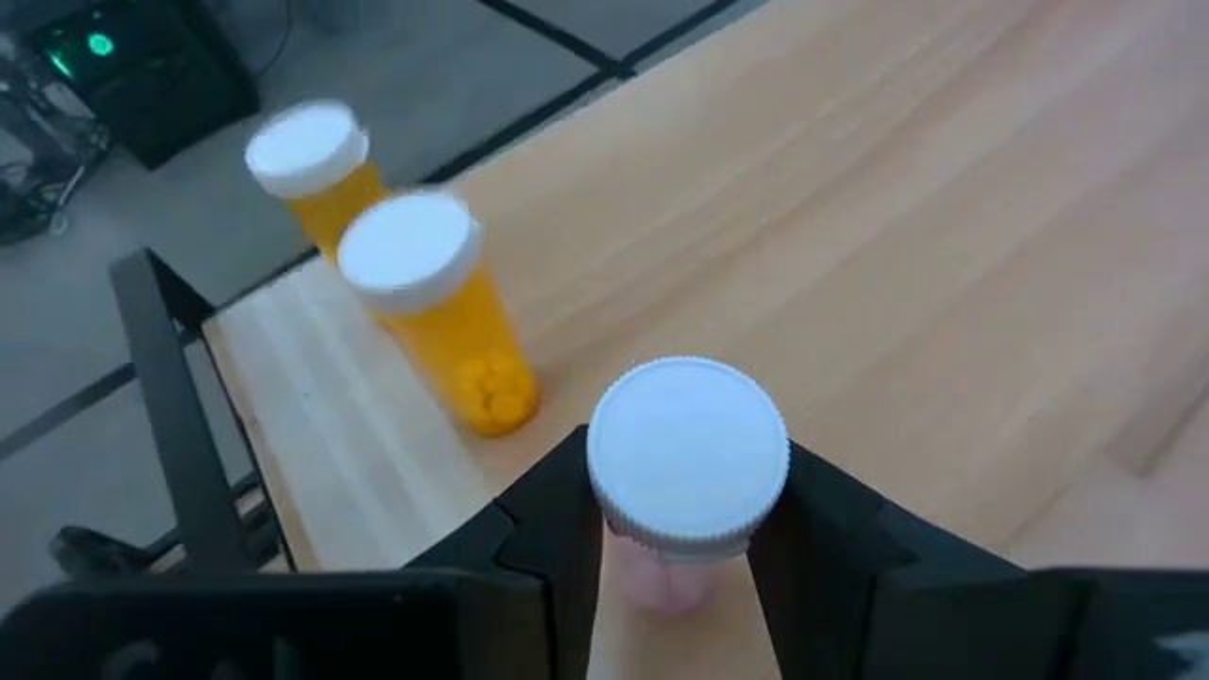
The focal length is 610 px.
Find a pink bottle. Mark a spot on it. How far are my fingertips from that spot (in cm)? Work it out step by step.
Where the fingertips would meet: at (667, 452), depth: about 11.0 cm
Pink bottle: at (688, 454), depth: about 8.4 cm
Ahead = object depth - fingertip depth = 8.4 - 11.0 = -2.6 cm
Right of the fingertips: about 0.1 cm
Down from the fingertips: about -0.4 cm
Straight-line distance = sqrt(ahead^2 + right^2 + down^2) = sqrt((-2.6)^2 + 0.1^2 + (-0.4)^2) = 2.6 cm
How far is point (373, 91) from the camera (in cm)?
219.5
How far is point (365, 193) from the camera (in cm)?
15.2
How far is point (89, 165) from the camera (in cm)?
223.5
